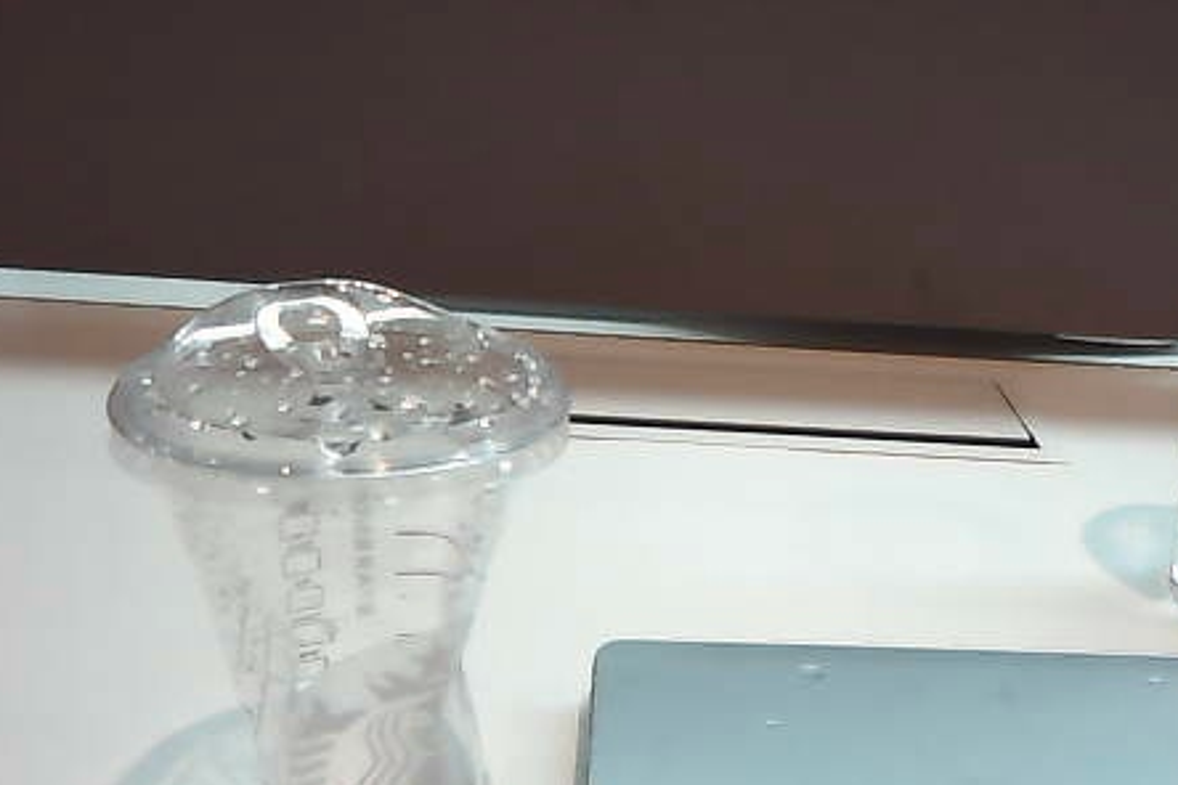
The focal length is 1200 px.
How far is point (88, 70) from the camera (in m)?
0.655
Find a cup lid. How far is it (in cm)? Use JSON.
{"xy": [298, 375], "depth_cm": 25.1}
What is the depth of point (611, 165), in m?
0.691
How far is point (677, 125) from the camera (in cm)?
68.1
